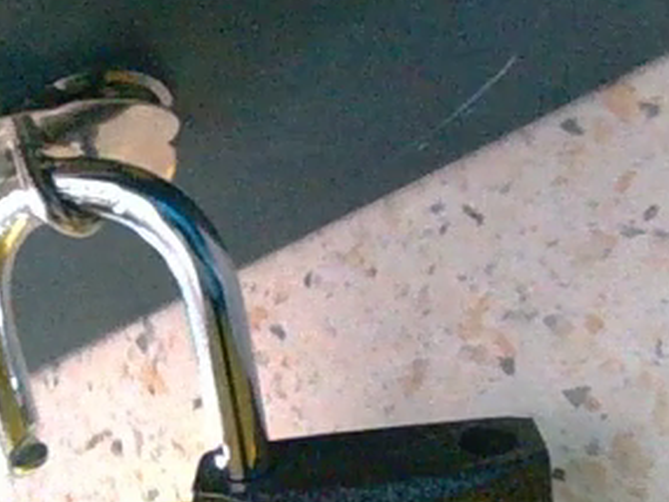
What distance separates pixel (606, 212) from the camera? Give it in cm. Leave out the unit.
9.9

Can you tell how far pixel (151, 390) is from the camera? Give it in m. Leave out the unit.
0.131

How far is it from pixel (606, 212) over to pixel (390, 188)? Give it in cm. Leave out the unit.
2.6

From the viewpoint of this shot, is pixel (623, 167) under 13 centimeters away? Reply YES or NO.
YES

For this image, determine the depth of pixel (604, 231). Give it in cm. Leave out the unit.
9.8

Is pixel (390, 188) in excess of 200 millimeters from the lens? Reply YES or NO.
NO

